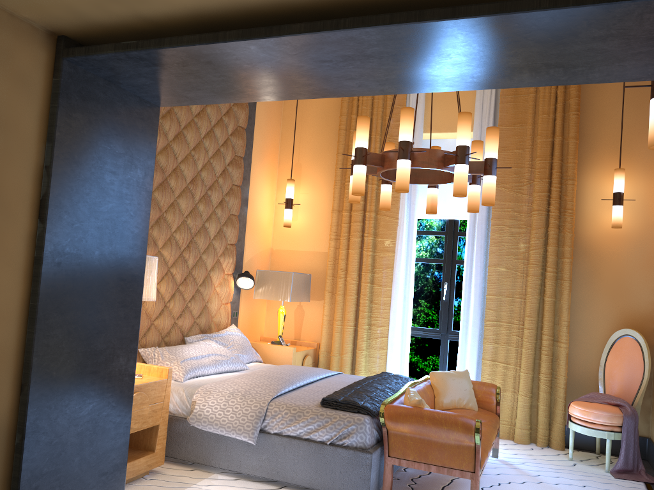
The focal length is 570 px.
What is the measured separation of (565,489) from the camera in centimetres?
403

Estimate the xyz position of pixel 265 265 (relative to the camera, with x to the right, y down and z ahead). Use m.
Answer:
(-0.70, 0.10, 6.42)

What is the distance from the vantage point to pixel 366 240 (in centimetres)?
590

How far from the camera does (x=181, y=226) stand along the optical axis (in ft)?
15.8

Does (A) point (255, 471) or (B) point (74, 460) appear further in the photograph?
(A) point (255, 471)

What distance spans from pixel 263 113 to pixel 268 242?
1.43m

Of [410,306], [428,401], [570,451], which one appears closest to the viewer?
[428,401]

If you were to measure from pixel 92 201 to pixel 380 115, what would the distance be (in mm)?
4149

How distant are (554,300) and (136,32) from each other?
4.36 metres

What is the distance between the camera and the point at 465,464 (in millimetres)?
3370

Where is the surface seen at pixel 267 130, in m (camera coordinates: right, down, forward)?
(-0.66, -1.41, 6.31)

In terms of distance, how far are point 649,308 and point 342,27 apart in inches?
180

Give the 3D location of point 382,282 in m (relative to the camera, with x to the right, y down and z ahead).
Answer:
(0.58, 0.27, 5.86)

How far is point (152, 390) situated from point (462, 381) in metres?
2.46

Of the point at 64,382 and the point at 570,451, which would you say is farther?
the point at 570,451

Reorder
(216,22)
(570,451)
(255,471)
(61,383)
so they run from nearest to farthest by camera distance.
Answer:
(216,22) → (61,383) → (255,471) → (570,451)

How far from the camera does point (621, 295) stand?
5190 millimetres

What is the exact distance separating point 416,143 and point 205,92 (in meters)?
3.78

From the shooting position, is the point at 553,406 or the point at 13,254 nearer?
the point at 13,254

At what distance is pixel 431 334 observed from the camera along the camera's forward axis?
6031mm

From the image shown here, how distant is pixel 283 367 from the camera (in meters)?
4.73

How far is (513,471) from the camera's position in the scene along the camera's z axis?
4363 millimetres

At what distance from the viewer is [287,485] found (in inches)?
145
